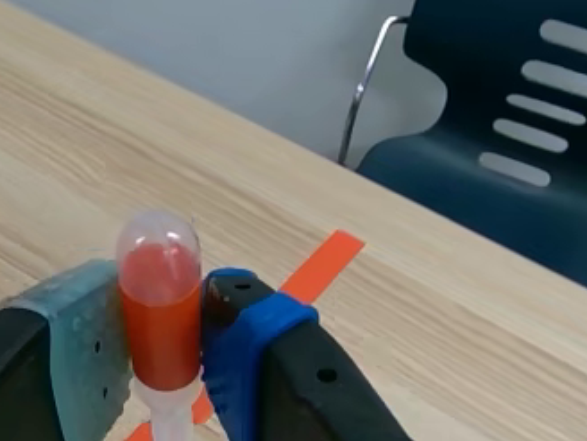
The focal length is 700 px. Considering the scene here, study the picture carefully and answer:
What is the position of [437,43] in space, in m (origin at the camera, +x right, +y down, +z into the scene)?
(0.195, -0.240, 1.001)

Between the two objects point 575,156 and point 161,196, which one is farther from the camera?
point 575,156

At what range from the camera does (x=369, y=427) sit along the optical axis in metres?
0.08

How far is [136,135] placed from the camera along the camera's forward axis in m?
0.47

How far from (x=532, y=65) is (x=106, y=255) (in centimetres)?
79.2

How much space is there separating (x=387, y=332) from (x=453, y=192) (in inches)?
27.19

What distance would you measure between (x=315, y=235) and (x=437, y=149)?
2.356 ft

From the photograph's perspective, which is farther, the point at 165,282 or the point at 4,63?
the point at 4,63

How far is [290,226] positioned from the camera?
0.43 metres

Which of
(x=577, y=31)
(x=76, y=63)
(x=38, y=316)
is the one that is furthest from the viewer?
(x=577, y=31)

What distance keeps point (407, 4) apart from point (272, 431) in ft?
3.48

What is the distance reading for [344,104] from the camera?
1189 millimetres

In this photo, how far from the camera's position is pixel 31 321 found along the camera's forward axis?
0.09 metres

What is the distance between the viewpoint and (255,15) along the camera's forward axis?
3.592ft

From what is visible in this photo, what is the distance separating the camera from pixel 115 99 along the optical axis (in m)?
0.50

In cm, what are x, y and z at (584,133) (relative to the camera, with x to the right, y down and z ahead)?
(41.0, -12.1, 104.0)

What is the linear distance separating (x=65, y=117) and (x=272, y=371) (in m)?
0.42

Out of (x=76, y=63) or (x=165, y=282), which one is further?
(x=76, y=63)

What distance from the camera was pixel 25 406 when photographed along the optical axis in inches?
3.39

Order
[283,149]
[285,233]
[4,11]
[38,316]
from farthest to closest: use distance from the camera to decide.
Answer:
1. [4,11]
2. [283,149]
3. [285,233]
4. [38,316]

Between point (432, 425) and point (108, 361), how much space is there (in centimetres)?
25.7

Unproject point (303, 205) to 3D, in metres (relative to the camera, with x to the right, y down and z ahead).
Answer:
(0.005, -0.009, 0.449)

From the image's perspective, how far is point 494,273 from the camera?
43.7 centimetres
